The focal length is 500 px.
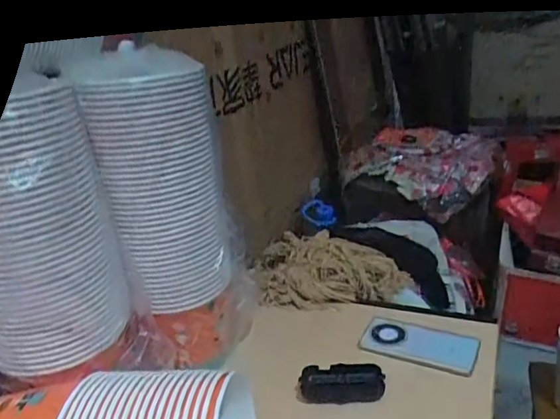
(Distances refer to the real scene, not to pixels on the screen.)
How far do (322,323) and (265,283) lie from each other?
0.125 meters

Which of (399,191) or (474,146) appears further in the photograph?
(474,146)

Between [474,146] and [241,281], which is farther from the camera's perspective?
[474,146]

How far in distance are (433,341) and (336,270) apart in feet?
0.671

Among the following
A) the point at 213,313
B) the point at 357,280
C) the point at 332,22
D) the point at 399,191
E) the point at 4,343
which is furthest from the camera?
the point at 399,191

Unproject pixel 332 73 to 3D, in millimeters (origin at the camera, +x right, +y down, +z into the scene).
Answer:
(147, -386, 1423)

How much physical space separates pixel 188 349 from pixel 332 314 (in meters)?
0.258

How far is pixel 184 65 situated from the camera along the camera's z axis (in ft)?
2.123

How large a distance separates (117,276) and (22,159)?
18.5 centimetres

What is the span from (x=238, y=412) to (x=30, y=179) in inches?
12.76

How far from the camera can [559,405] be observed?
0.800 m

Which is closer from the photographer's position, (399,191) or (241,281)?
(241,281)

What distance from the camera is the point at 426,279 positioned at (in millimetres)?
1114

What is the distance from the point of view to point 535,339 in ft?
4.295

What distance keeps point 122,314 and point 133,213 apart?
0.122m

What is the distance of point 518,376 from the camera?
4.373 ft

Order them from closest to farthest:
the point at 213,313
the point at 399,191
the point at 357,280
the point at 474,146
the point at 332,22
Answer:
the point at 213,313
the point at 357,280
the point at 332,22
the point at 399,191
the point at 474,146

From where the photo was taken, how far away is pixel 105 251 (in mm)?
598

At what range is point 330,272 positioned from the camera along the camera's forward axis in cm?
88.3

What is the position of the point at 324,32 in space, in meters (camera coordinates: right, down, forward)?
(0.112, -0.442, 1.259)

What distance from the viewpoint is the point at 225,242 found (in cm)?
68.5

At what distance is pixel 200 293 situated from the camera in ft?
2.202

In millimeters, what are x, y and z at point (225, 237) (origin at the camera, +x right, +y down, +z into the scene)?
(-74, 37, 684)
